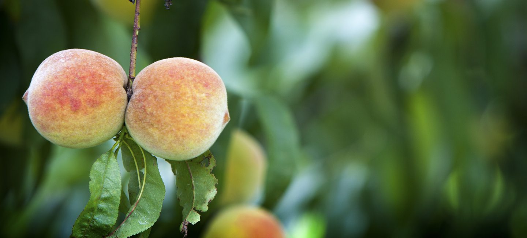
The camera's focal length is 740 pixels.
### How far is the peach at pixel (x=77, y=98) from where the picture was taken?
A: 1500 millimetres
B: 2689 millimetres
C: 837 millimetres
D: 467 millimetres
D: 467 millimetres

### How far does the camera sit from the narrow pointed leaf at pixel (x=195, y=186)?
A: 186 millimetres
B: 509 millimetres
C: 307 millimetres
B: 509 millimetres

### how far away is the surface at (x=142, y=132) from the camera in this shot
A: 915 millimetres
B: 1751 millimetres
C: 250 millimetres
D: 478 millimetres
D: 478 millimetres

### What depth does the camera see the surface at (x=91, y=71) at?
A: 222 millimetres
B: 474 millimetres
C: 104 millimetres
B: 474 millimetres

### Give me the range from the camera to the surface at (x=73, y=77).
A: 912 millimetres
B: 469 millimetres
B: 469 millimetres

